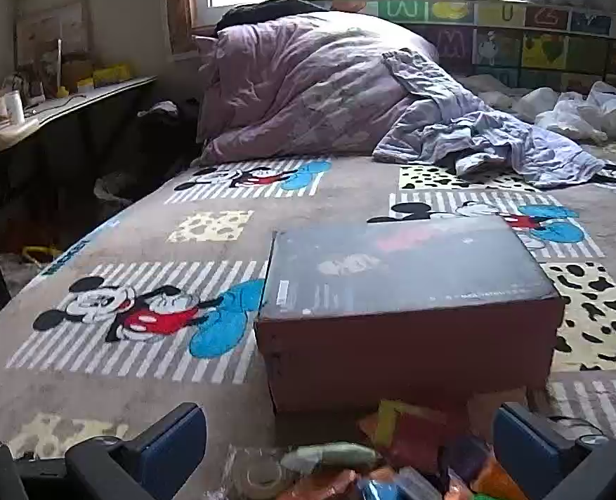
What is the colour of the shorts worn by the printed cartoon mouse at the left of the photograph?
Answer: The shorts are red.
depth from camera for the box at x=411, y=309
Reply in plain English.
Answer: It's about 44 cm away.
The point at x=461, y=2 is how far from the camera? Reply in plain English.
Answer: 161 cm or so.
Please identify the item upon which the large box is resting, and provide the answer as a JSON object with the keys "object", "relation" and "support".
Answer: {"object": "large box", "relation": "on", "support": "bed with a patterned blanket"}
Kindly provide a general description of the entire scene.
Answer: A large box with a dark top and reddish-brown sides rests on a bed covered by a blanket printed with cartoon mice, with several small colourful items in front of it. Rumpled bedding is heaped at the far end of the bed, and a cluttered shelf stands to the left. Two dark gripper fingers with blue pads are visible along the lower edge of the view.
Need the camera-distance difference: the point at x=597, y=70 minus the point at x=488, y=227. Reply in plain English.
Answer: Something like 106 cm.
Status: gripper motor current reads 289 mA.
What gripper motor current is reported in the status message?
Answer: The reported gripper motor current is 289 mA.
